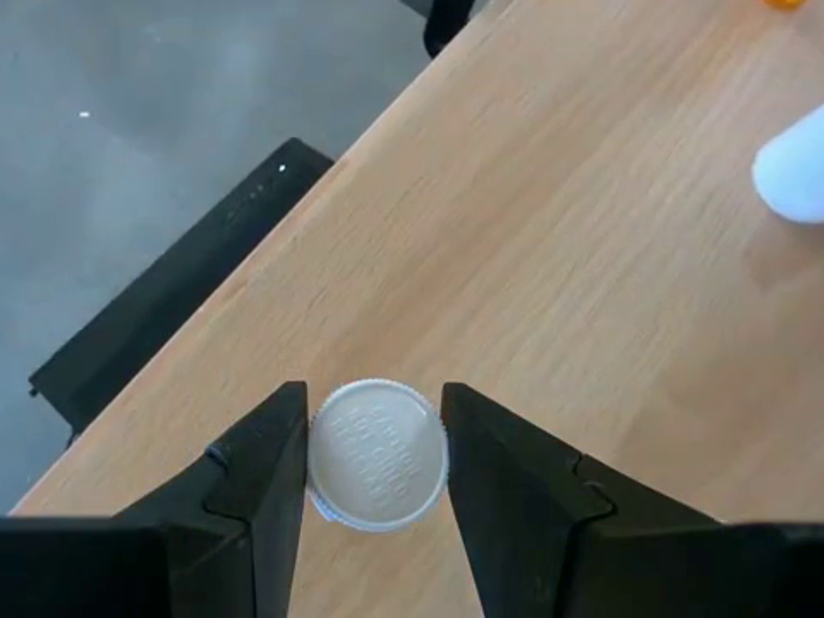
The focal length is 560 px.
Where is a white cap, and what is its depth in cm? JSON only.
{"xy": [376, 447], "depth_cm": 9.6}
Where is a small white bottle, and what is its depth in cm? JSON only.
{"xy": [816, 165], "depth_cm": 16.7}
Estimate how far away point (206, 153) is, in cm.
122.8
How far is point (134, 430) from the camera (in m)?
0.157
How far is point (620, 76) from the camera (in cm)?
19.4
